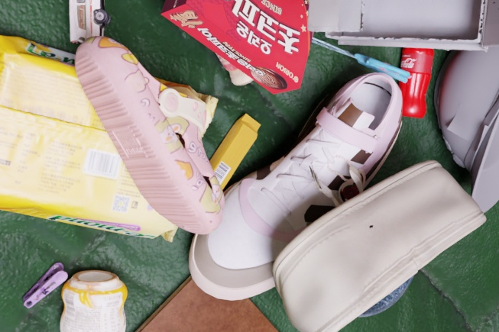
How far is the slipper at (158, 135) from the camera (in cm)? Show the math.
Opposite edges: (102, 36), (211, 232)
Actual size across the line of sight ≈ 19.2 cm
Size in pixels = √((211 − 102)² + (232 − 36)²) = 224 px
Focal length ≈ 700 px
Depth = focal length × actual size ÷ size in pixels = 700 × 19.2 ÷ 224 = 60.0 cm
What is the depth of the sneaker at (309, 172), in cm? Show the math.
Opposite edges: (395, 82), (202, 290)
Actual size across the line of sight ≈ 28.4 cm
Size in pixels = √((395 − 202)² + (290 − 82)²) = 284 px
Depth = focal length × actual size ÷ size in pixels = 700 × 28.4 ÷ 284 = 70.0 cm
